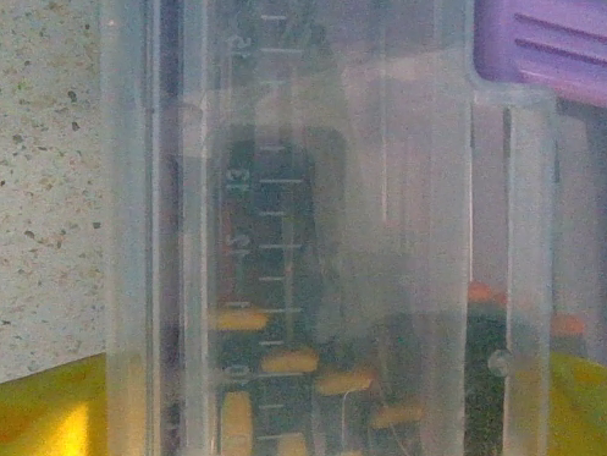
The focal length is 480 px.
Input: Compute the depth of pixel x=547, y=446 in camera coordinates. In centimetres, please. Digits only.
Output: 8.2
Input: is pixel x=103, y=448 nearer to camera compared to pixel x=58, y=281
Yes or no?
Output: yes
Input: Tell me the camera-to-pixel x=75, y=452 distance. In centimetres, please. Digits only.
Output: 7.5
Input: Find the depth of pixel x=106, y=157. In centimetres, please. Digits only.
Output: 18.7
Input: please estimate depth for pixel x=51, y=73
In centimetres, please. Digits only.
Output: 18.3
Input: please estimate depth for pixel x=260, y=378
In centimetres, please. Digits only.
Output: 6.1
